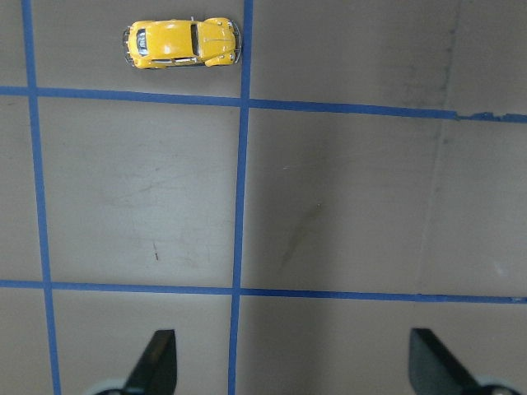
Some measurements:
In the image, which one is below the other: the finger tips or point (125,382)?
point (125,382)
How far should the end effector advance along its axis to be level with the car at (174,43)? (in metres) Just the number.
0.250
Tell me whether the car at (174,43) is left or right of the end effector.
left
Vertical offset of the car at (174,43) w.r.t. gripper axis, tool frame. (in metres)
up 0.192
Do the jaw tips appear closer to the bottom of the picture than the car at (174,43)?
yes
